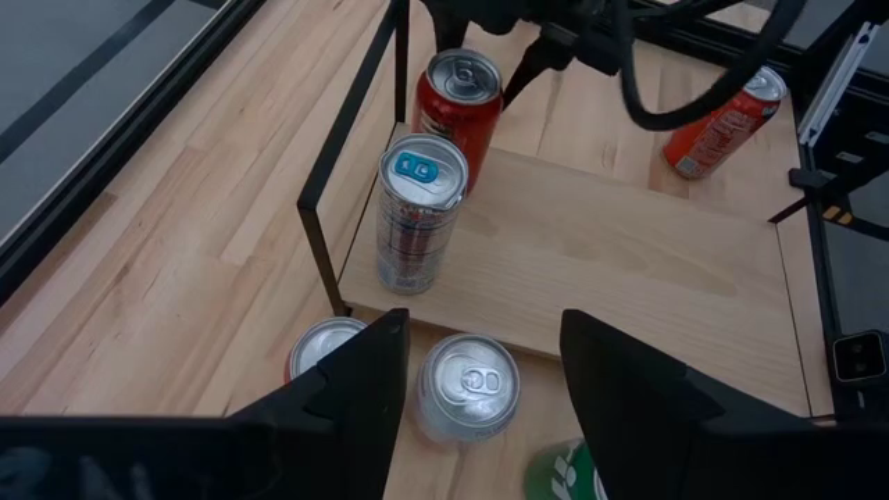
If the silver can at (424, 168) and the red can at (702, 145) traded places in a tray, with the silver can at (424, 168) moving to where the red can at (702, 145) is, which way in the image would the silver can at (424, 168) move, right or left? right
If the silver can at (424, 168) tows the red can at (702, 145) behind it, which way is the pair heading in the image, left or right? left
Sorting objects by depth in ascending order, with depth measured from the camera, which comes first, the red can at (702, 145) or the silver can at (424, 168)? the silver can
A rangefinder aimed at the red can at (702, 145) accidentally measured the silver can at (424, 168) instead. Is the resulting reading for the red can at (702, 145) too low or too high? too low
